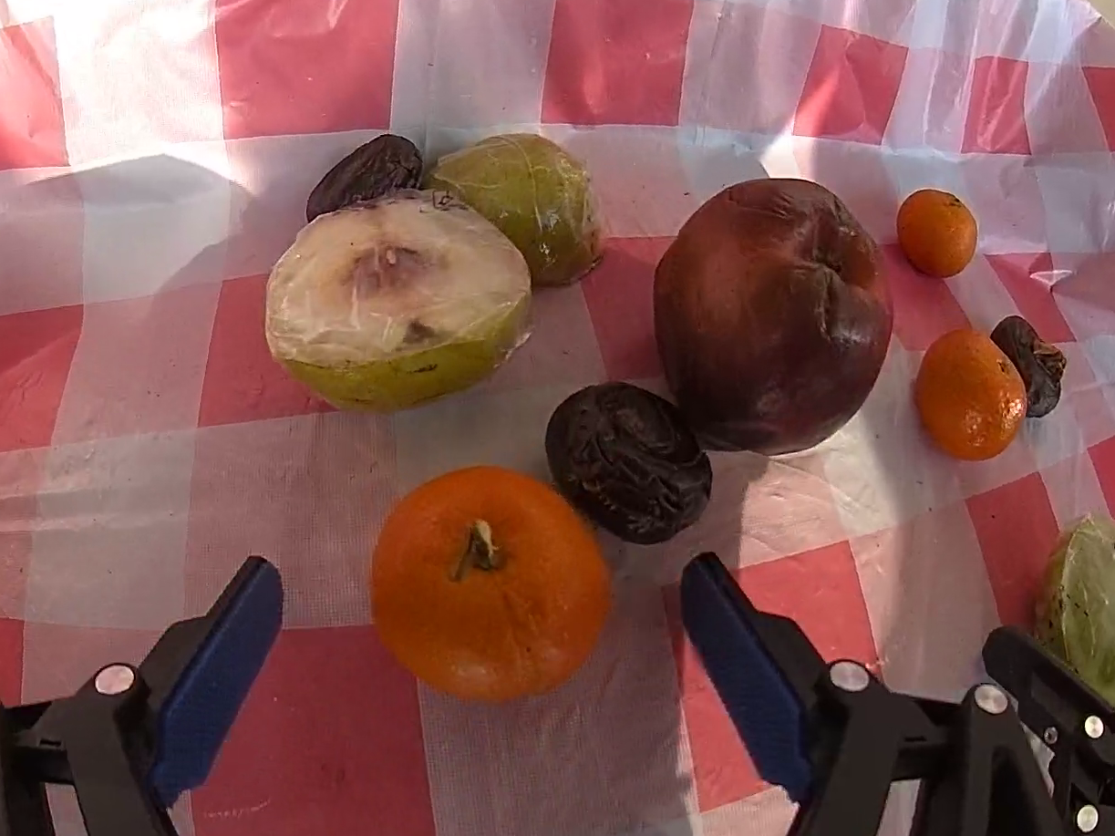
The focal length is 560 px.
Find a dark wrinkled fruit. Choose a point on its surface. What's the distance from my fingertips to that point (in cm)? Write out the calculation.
Where the fingertips would meet: pixel (482, 562), depth ~ 13.1 cm
Dark wrinkled fruit: pixel (628, 463), depth ~ 11.0 cm
Forward = object depth - fingertip depth = 11.0 - 13.1 = -2.1 cm
Right of the fingertips ~ 2.9 cm
Down from the fingertips ~ -2.5 cm
Distance = sqrt(forward**2 + right**2 + down**2) = sqrt((-2.1)**2 + 2.9**2 + (-2.5)**2) = 4.4 cm
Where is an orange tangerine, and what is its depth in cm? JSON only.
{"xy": [491, 583], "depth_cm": 8.7}
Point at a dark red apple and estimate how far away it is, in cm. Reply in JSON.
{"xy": [774, 314], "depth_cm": 10.3}
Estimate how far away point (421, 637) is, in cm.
8.9
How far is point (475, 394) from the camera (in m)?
0.146
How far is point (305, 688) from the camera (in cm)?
10.9
